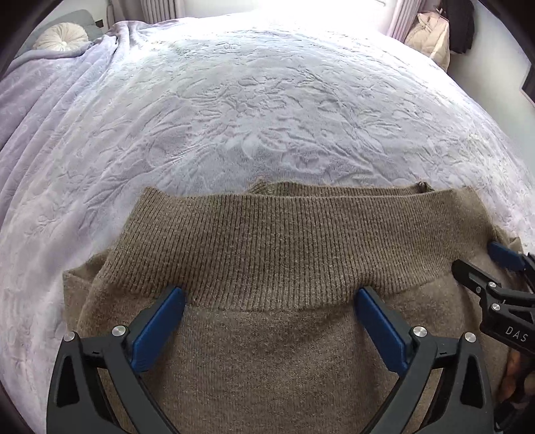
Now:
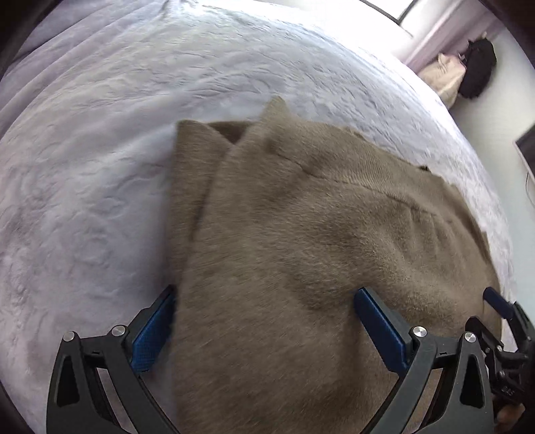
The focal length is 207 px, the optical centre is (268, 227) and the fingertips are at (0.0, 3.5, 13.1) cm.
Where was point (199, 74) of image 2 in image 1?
[105, 163]
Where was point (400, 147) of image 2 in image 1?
[382, 163]
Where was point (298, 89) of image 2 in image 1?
[205, 136]
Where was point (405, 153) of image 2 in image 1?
[390, 169]
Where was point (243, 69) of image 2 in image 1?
[144, 135]
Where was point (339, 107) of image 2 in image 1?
[266, 139]
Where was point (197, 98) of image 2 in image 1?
[91, 212]
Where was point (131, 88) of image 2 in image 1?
[54, 205]
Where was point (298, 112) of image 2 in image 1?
[184, 184]
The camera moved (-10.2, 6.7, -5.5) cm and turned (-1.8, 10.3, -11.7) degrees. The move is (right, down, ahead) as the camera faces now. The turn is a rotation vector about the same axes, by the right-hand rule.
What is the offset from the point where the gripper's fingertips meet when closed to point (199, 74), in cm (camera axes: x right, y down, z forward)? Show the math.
In image 1: (105, 163)
Lens distortion: too large to triangulate
Depth ≈ 17.4 cm
Right of the camera ≈ -7.7 cm
Down from the camera ≈ -17.0 cm
From the fingertips = (right, down, depth) − fingertips = (-7.7, -17.0, 17.4) − (0.0, 3.5, 13.1) = (-7.7, -20.5, 4.3) cm
Between the fingers? no
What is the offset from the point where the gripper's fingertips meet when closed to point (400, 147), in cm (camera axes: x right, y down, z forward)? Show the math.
In image 1: (382, 163)
Lens distortion: too large to triangulate
Depth ≈ 23.0 cm
Right of the camera ≈ 18.4 cm
Down from the camera ≈ -11.2 cm
From the fingertips = (right, down, depth) − fingertips = (18.4, -11.2, 23.0) − (0.0, 3.5, 13.1) = (18.4, -14.7, 9.9) cm
Between the fingers? no
